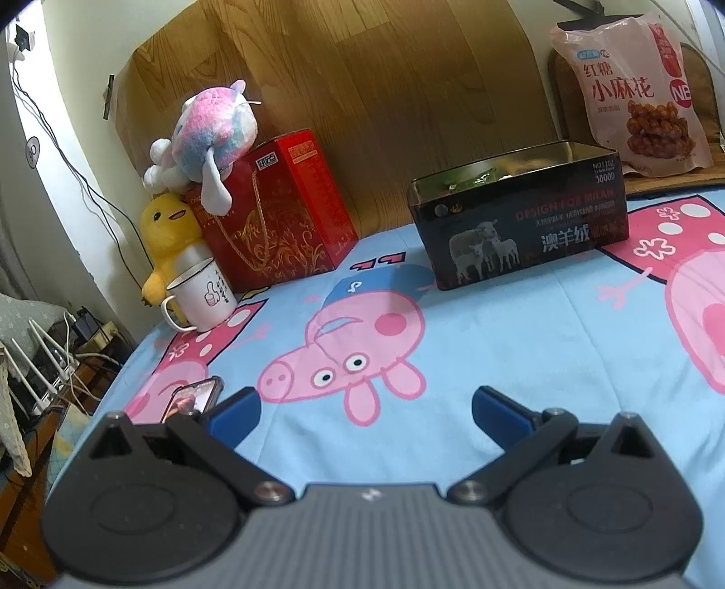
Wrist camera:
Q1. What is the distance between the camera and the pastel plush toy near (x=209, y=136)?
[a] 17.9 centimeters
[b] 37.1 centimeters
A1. [b] 37.1 centimeters

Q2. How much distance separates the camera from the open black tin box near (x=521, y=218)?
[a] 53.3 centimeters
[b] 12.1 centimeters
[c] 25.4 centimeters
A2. [c] 25.4 centimeters

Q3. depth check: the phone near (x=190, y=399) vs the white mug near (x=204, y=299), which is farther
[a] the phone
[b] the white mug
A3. [b] the white mug

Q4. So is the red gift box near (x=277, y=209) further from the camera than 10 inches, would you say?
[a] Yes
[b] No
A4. [a] Yes

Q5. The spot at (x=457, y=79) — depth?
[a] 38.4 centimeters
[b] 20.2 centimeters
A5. [a] 38.4 centimeters

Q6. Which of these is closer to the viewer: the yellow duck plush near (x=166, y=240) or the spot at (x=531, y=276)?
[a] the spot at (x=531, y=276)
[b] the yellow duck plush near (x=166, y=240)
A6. [a] the spot at (x=531, y=276)

